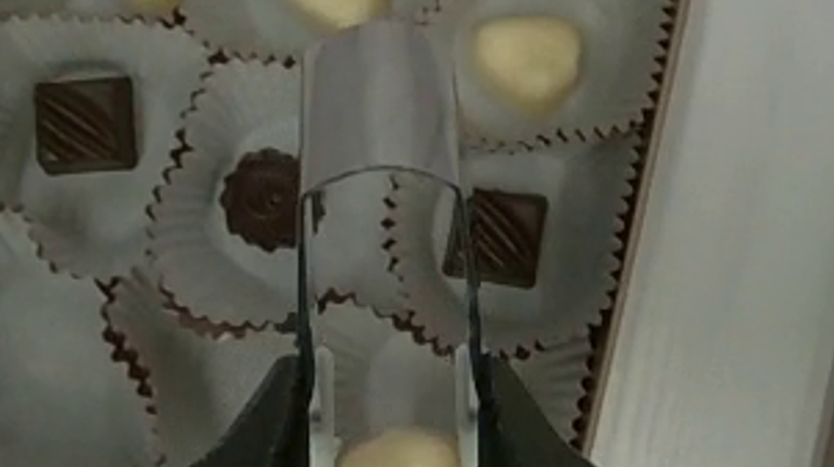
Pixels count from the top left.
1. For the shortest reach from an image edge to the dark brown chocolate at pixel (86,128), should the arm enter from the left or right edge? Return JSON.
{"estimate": "left"}
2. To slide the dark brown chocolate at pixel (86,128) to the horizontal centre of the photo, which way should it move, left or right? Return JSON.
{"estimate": "right"}
